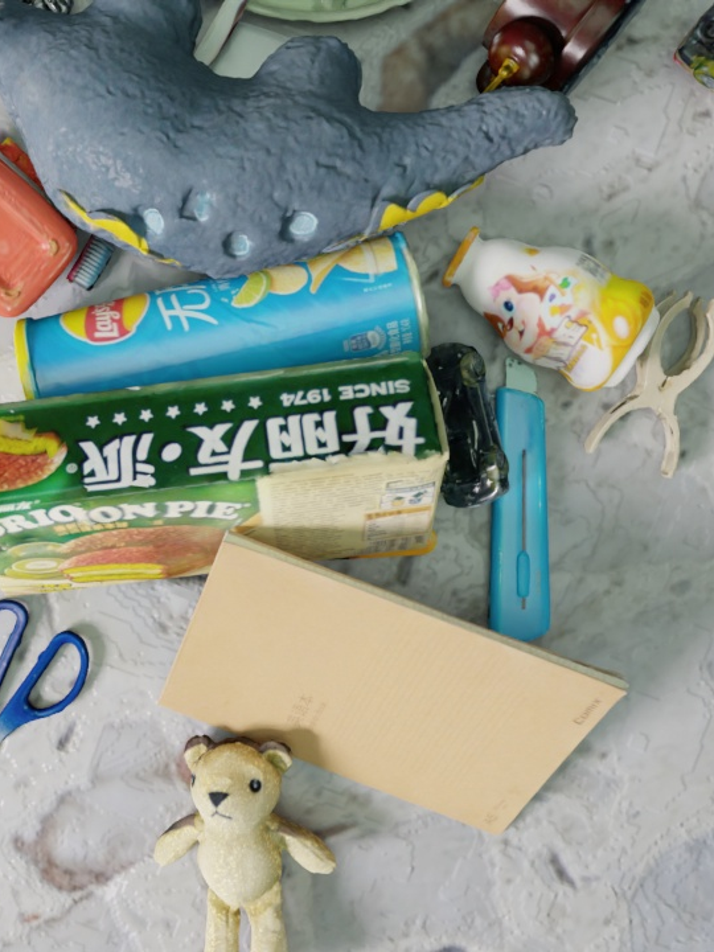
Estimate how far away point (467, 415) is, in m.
0.644
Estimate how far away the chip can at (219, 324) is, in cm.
64.7
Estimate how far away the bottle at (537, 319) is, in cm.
64.4
